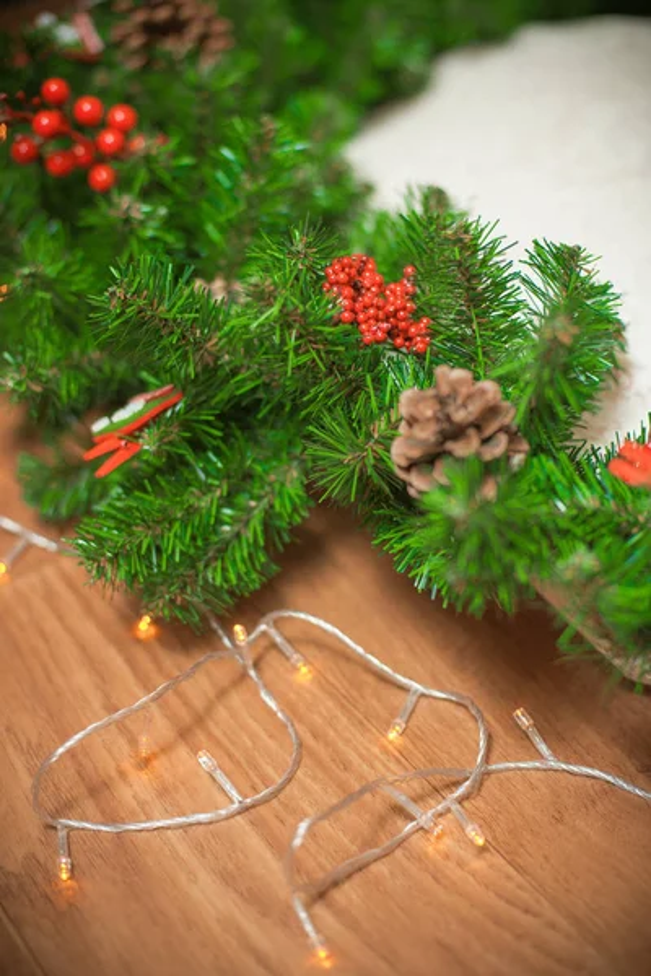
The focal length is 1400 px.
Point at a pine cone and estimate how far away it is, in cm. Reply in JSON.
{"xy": [453, 430], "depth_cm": 48.4}
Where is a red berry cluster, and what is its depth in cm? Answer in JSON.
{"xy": [378, 303], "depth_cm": 53.1}
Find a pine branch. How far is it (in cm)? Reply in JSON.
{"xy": [562, 344], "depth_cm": 48.4}
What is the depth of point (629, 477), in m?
0.488
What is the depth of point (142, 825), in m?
0.536
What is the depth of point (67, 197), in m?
0.664
